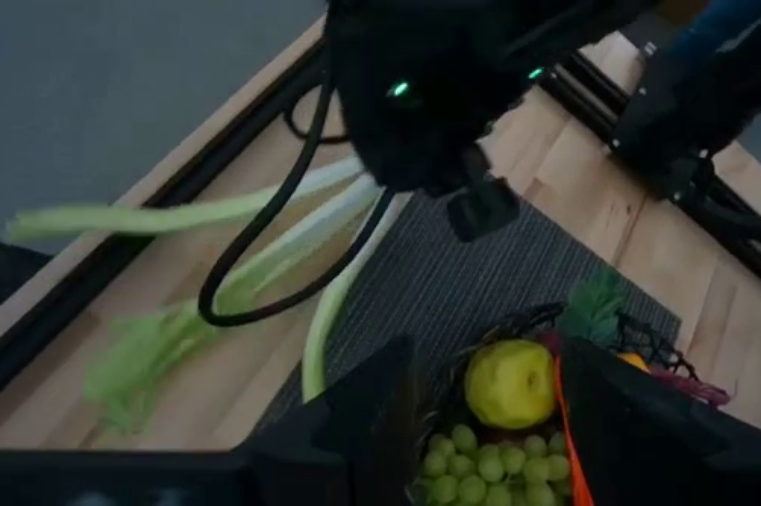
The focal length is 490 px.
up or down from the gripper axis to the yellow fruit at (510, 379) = Down.
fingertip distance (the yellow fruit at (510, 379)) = 26 centimetres.
